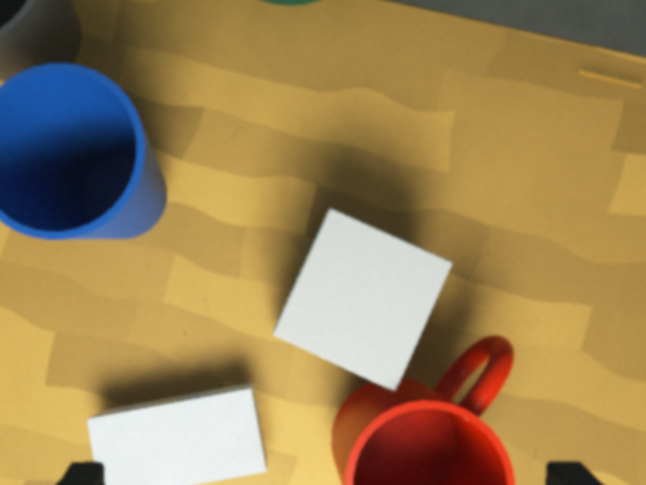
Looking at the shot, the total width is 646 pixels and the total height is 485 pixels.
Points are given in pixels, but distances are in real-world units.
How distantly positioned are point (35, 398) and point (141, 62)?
0.189m

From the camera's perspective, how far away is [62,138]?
297 millimetres

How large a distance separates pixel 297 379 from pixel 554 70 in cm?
21.0

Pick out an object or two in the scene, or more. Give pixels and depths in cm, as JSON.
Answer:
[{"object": "block", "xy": [361, 298], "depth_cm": 27.9}, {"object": "mug", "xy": [428, 464], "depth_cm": 34.2}, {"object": "cup", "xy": [65, 158], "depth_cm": 31.2}]

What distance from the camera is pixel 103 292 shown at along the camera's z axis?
343mm

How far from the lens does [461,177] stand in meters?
0.359

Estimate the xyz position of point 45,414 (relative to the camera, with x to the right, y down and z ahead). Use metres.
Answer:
(-0.145, 0.091, 0.336)

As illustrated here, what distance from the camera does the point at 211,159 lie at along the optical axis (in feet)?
1.156

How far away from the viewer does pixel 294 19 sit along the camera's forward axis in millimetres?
362

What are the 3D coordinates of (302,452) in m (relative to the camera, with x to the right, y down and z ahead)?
(-0.011, 0.108, 0.342)

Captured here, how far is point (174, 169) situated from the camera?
1.151ft

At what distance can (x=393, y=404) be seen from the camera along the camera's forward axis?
27.3 cm

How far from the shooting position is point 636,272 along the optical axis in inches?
14.19
